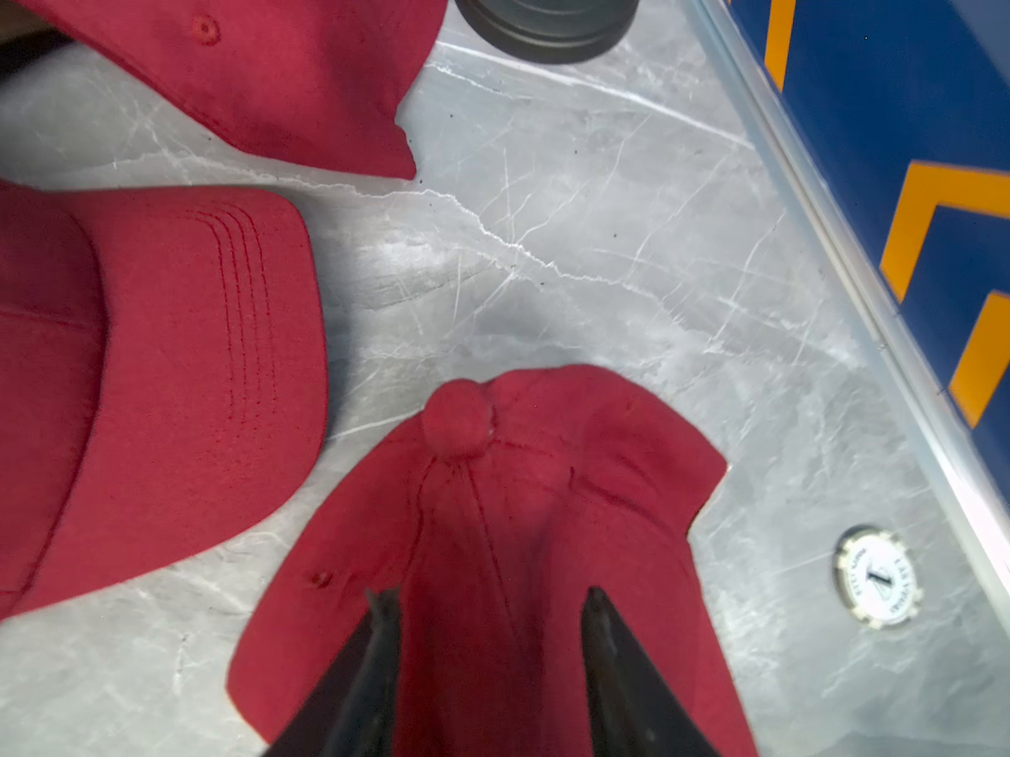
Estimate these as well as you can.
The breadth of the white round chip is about 3.8 cm.
